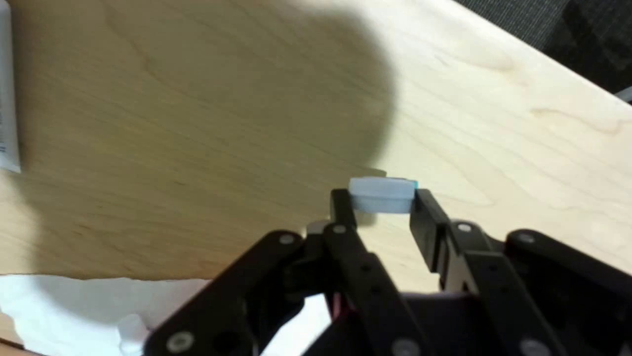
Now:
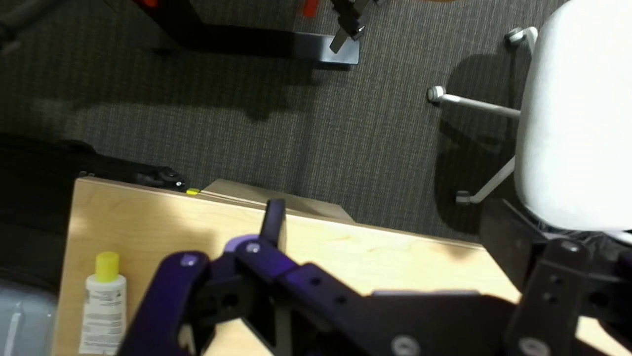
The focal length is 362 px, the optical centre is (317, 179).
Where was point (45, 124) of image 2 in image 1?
out of view
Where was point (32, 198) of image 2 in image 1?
out of view
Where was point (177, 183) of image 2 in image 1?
out of view
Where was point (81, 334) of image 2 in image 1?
out of view
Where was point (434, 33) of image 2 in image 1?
out of view
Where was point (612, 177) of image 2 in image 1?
out of view
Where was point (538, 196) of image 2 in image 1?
out of view
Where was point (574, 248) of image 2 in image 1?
on the gripper
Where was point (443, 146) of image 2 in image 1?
[556, 35]
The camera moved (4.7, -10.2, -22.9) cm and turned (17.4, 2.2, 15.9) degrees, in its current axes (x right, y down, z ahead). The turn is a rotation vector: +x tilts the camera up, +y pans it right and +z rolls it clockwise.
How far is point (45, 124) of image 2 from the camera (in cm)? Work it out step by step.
In image 1: out of view, so can't triangulate
Depth by eye ≈ 110.8 cm
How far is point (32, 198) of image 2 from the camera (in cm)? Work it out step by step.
In image 1: out of view, so can't triangulate
Depth by eye ≈ 93.3 cm
